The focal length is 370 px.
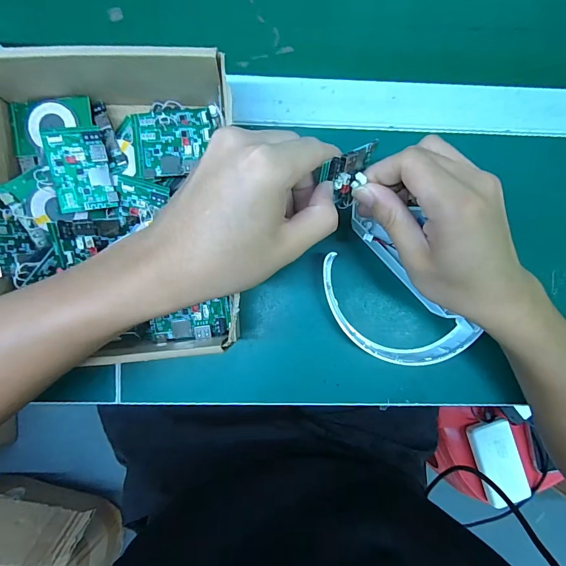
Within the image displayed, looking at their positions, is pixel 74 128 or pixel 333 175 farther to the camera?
pixel 74 128

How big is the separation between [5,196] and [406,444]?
0.509 metres

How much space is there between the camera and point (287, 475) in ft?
1.337

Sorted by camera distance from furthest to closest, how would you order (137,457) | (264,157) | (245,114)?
(137,457) → (245,114) → (264,157)

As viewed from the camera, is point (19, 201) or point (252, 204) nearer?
point (252, 204)

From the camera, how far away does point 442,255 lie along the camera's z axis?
22.4 cm

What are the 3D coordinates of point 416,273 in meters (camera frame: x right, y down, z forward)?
(0.091, -0.006, 0.245)

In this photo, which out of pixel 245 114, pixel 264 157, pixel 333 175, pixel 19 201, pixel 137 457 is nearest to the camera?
pixel 264 157

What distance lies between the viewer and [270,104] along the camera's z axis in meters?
0.335

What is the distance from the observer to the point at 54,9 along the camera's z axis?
33.04 inches

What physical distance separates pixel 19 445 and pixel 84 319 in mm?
1132

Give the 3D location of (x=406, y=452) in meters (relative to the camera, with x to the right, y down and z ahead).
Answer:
(0.169, 0.233, 0.477)

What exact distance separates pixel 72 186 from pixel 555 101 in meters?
0.419

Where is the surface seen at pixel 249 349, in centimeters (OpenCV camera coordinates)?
(-2.9, 6.0, 33.0)

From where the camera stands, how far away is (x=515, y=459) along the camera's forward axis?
0.584 m

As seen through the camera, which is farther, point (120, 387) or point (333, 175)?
point (120, 387)

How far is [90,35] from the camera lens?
2.988ft

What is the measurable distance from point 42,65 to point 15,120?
5.0cm

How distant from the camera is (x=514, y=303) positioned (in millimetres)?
235

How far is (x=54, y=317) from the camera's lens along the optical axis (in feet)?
0.675

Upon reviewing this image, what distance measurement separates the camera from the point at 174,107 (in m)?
0.323

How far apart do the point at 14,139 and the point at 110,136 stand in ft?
0.238

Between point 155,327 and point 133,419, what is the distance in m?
0.231
